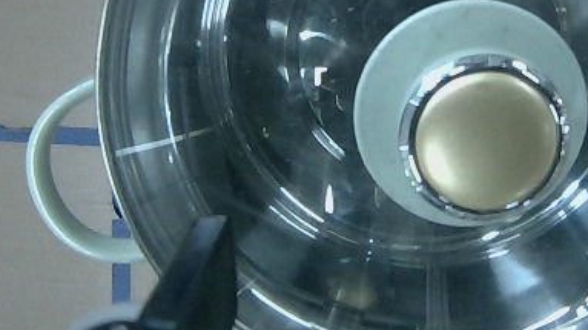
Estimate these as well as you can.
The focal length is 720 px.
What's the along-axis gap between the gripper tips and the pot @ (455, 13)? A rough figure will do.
57 mm.
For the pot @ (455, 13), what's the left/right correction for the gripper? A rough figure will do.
5 mm right.
